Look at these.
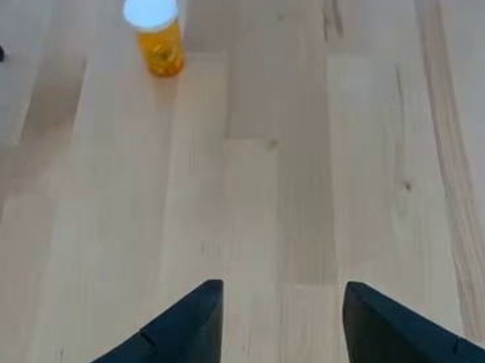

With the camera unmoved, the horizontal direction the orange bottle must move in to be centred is right.
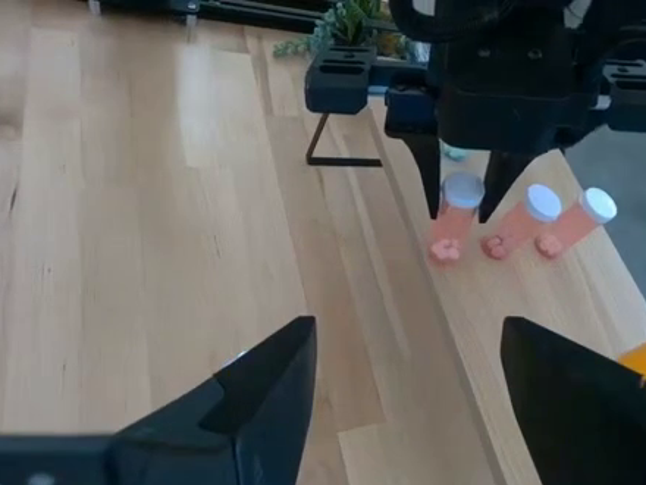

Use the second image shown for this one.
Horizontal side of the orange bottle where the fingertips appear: left
